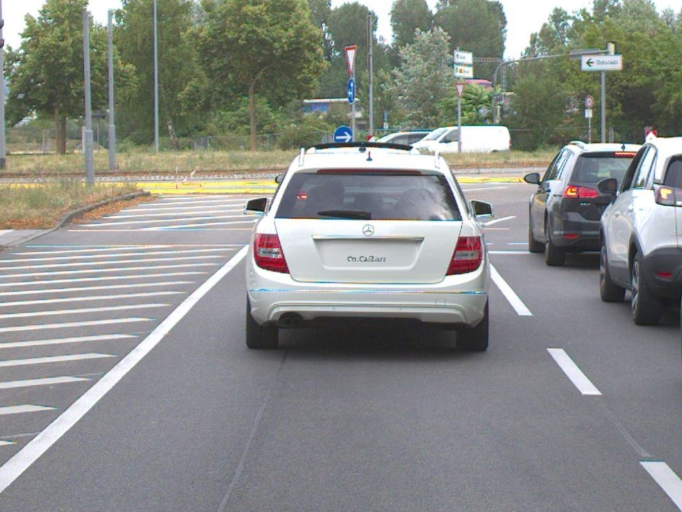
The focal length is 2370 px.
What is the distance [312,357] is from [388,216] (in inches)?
44.7

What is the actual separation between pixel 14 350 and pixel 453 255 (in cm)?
325

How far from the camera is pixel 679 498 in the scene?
34.4ft

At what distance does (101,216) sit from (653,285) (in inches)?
725

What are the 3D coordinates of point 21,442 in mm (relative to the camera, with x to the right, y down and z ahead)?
(-1624, 939, 12144)

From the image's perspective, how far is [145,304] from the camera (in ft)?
70.6

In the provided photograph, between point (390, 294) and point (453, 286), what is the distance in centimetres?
44

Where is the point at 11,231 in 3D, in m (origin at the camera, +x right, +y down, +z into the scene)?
(-4.69, -0.36, 33.96)

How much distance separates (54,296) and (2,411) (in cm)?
892

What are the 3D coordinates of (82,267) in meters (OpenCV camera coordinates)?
(-2.91, 0.12, 26.81)

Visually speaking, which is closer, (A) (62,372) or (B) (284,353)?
(A) (62,372)

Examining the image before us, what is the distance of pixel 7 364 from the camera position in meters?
15.9

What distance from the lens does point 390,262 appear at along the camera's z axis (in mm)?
16291

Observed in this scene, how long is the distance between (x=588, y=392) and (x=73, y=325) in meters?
5.68

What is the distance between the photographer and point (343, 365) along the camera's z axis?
16.3 metres

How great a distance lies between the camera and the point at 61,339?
1767cm

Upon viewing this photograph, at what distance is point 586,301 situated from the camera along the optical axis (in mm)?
22318

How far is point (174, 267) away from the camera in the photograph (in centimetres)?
2677

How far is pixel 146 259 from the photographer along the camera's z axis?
2798 cm
